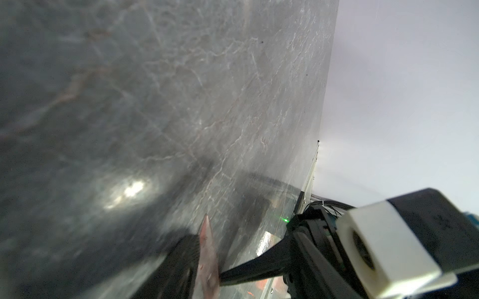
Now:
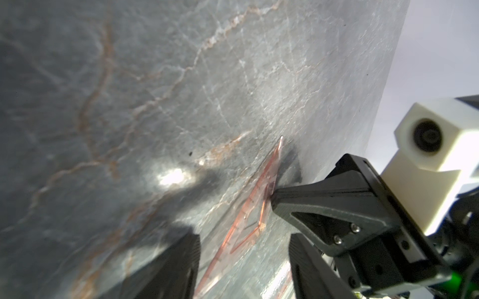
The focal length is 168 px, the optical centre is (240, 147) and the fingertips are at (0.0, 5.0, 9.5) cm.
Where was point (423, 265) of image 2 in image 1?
out of view
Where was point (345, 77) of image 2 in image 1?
[278, 96]
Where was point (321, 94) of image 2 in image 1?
[247, 135]
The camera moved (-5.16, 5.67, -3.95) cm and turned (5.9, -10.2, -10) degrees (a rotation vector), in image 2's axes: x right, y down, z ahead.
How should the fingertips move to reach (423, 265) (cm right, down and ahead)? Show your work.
Same point in image 1: out of view, so can't triangulate
Depth ≈ 10.0 cm
Right of the camera ≈ 10.9 cm
Down from the camera ≈ 6.6 cm
Offset = (right, down, depth) − fingertips = (10.9, 6.6, 10.0) − (0.0, 5.0, 9.5) = (10.9, 1.6, 0.5) cm
Between the fingers? no
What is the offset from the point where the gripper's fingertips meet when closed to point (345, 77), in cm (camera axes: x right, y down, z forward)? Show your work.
Same point in image 1: (278, 96)
Lens distortion: small
With the camera's turn undone = (278, 96) rotated by (-5.9, 10.2, 10) degrees = (317, 122)
Parallax in y = 122 − 77 = 45 px
Pixels from centre = 122 − 147 = -25 px
Depth = (focal length × move down − pixels from centre × move ahead) ÷ parallax = (168 × 5.67 − (-25) × (-3.95)) ÷ 45 = (952.56 − 98.75) ÷ 45 = 853.81 ÷ 45 = 19.0 cm
Right of the camera ≈ 11.8 cm
Down from the camera ≈ -7.4 cm
Offset = (right, down, depth) − fingertips = (11.8, -7.4, 19.0) − (0.0, 5.0, 9.5) = (11.8, -12.4, 9.5) cm
Between the fingers? no
